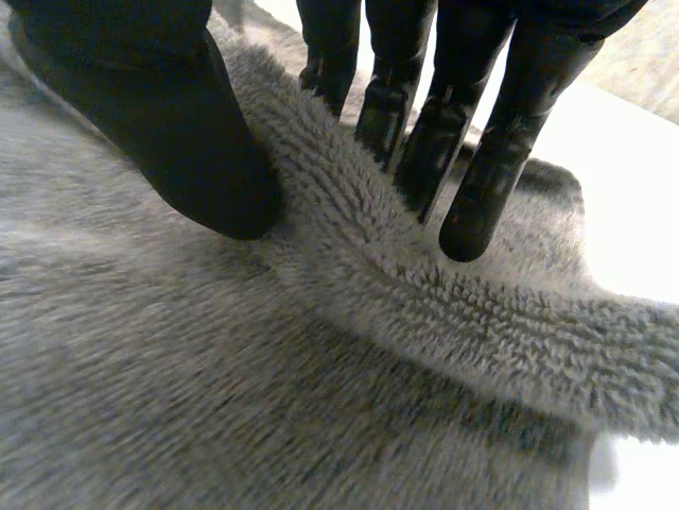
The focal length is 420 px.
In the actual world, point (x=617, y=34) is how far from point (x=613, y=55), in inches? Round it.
1 in
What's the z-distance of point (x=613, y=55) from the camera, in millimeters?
565 mm
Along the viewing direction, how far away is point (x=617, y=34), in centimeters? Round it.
56 cm
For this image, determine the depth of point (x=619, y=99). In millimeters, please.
568 mm
